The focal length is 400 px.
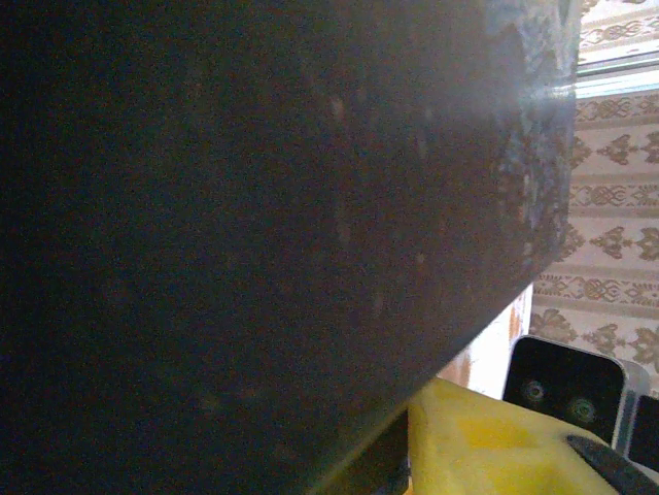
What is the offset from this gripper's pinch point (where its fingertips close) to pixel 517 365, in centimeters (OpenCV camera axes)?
(7.4, 1.4, 7.1)

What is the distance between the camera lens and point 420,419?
71 mm

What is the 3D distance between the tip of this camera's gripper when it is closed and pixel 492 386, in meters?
0.356

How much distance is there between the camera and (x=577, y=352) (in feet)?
0.496

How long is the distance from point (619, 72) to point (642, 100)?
0.177 ft

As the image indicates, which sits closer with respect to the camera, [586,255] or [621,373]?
[621,373]

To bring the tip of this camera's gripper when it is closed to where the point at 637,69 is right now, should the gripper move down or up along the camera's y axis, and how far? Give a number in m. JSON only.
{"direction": "up", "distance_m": 0.294}

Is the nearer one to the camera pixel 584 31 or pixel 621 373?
pixel 621 373

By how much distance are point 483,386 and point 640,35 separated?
53.4 cm

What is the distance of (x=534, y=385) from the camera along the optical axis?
158 mm

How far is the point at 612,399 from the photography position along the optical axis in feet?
0.456

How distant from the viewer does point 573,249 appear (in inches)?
23.77

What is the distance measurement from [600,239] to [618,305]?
98 mm

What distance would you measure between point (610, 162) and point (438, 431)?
2.254 ft

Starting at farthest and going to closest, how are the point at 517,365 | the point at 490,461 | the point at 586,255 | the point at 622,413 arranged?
1. the point at 586,255
2. the point at 517,365
3. the point at 622,413
4. the point at 490,461

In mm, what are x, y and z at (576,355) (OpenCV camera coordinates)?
(92, 41, 151)

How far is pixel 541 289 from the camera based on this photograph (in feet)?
2.022

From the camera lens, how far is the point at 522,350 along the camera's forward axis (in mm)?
165

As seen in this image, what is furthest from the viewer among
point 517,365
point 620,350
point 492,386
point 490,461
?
point 620,350

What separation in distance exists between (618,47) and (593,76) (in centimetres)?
4.7

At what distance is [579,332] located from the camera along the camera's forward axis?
22.73 inches

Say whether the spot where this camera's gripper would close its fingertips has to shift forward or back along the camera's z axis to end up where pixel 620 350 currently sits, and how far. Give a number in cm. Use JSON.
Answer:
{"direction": "forward", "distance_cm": 45.3}

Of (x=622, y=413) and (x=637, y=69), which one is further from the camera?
(x=637, y=69)

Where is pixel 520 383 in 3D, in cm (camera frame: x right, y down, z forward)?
(7.6, 5.5, 16.2)

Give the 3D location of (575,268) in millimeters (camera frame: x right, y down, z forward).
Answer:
(363, 31, 596)

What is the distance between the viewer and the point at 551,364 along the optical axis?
0.512ft

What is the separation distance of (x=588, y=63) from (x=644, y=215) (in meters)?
0.245
